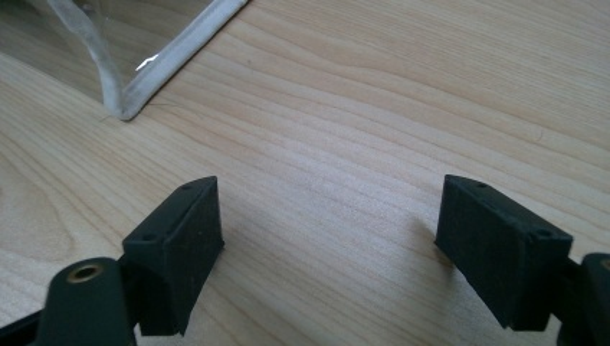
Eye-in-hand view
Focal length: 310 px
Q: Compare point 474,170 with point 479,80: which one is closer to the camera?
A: Point 474,170
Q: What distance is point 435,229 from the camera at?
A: 107 millimetres
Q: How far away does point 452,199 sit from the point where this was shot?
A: 83 millimetres
